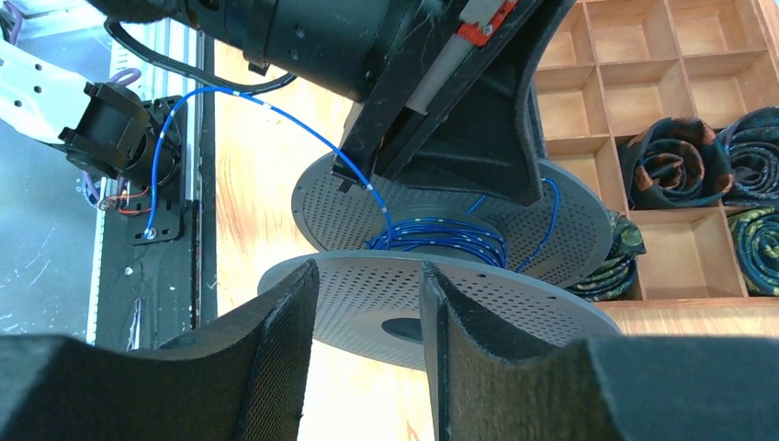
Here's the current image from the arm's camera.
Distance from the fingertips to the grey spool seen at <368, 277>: 24 millimetres.
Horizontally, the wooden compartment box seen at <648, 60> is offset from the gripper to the right.
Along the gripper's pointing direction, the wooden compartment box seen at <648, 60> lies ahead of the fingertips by 319 millimetres.
